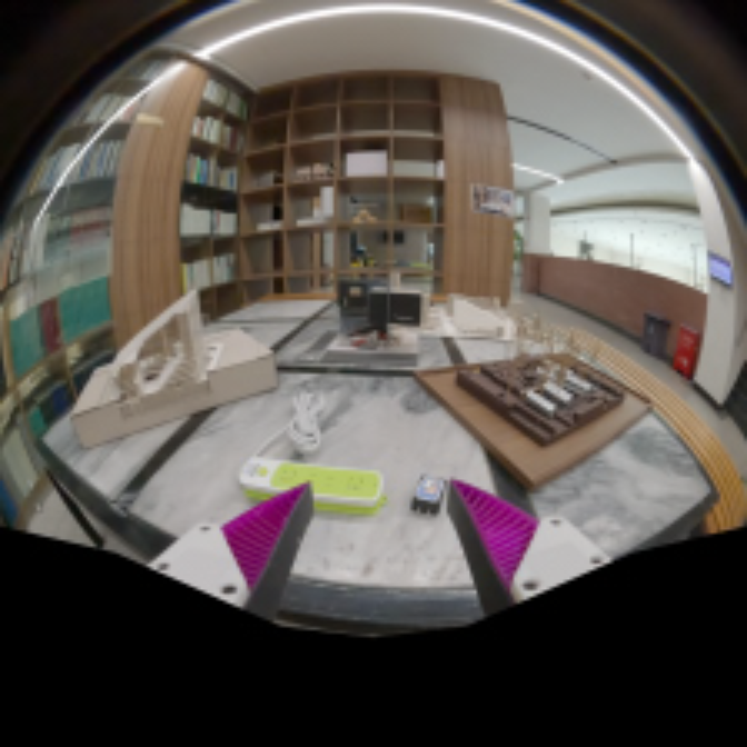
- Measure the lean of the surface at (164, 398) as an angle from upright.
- Approx. 3 deg.
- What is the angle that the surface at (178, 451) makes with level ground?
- Approx. 0 deg.
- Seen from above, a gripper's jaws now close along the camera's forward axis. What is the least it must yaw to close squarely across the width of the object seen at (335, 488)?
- Approx. 4 deg.
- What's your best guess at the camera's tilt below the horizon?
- Approx. 24 deg.
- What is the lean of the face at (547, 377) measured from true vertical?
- Approx. 86 deg.
